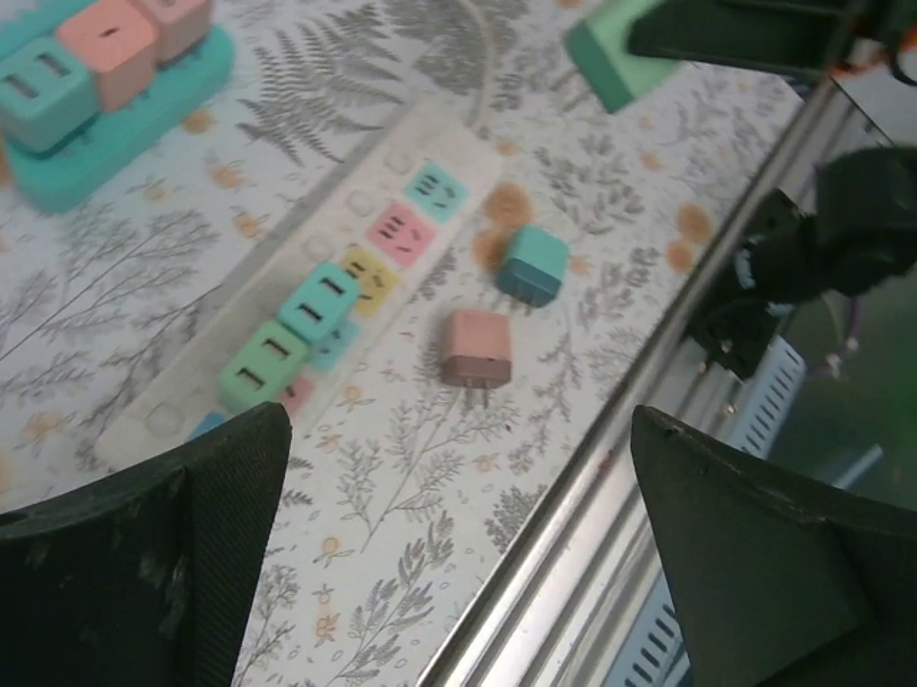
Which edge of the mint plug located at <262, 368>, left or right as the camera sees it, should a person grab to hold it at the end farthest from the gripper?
left
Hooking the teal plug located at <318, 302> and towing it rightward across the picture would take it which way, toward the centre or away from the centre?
toward the centre
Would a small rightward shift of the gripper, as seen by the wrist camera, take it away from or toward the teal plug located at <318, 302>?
away from
